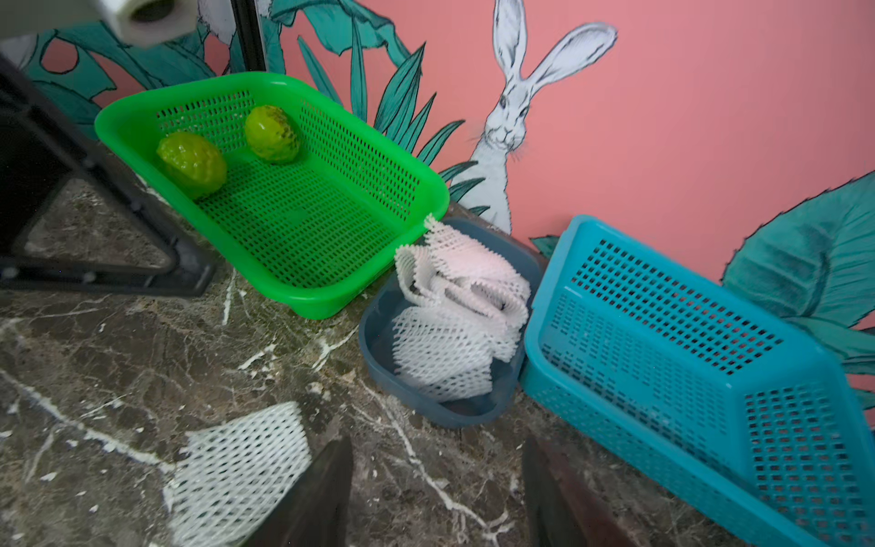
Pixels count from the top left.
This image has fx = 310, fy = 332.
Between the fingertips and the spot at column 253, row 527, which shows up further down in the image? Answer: the spot at column 253, row 527
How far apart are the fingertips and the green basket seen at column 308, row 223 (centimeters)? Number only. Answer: 40.7
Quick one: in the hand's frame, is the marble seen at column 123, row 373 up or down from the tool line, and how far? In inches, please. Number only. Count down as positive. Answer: 4.5
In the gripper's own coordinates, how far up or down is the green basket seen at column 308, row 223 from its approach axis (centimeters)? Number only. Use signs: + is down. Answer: 3.8
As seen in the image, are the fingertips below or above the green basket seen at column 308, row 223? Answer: below
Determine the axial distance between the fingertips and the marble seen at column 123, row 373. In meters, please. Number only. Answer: 0.158
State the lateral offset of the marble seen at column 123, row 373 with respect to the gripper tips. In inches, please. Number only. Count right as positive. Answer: -11.7
